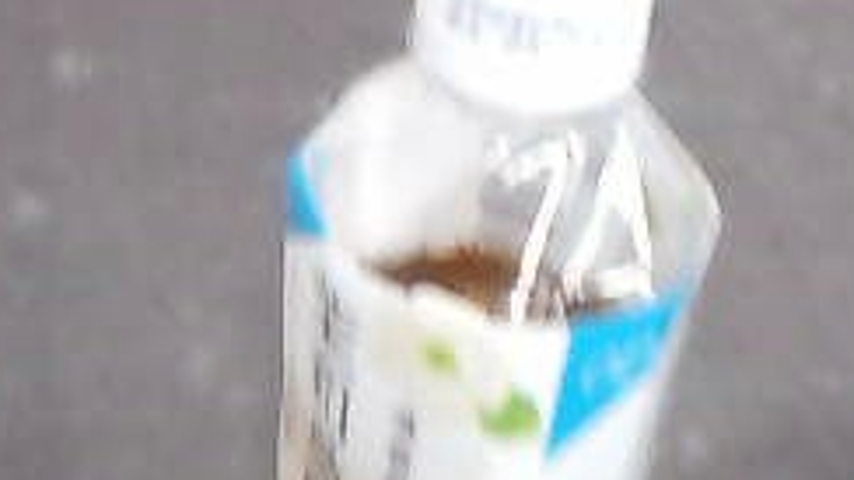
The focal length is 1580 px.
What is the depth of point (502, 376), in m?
0.210
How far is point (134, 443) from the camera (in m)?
0.398
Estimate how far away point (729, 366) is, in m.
0.447
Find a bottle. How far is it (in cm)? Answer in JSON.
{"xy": [498, 222], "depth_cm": 20.8}
